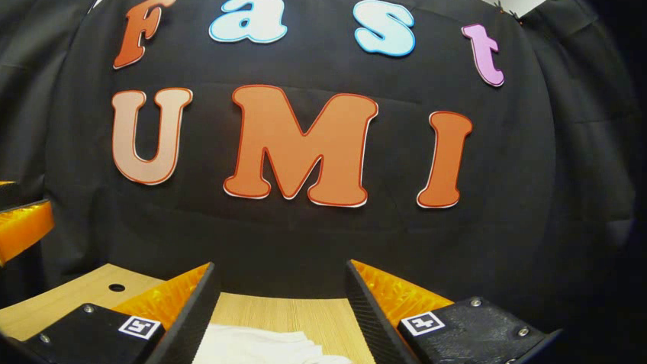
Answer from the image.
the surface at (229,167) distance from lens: 21 in
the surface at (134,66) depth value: 18 in
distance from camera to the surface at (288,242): 23 in
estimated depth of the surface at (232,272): 23 in
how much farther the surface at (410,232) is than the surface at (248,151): 4 in
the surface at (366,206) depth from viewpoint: 23 in
